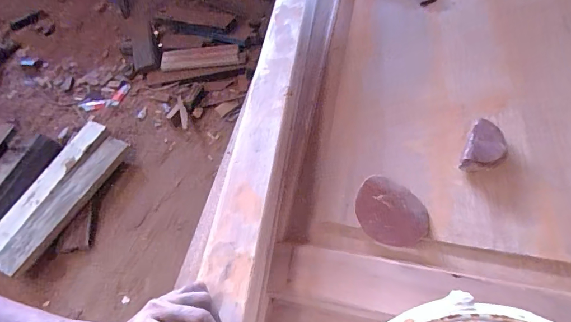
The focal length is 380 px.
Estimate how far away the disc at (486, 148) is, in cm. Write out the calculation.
Edges: (482, 118), (482, 169)
Physical span: about 6.5 cm
Span in the image = 169 - 118 = 51 px
Depth = focal length * physical span / span in the image = 380 * 6.5 / 51 = 48.4 cm
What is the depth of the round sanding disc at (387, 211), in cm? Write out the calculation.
Edges: (355, 211), (428, 212)
Physical span: about 8.4 cm
Span in the image = sqrt((428 - 355)^2 + (212 - 211)^2) = 73 px
Depth = focal length * physical span / span in the image = 380 * 8.4 / 73 = 43.7 cm
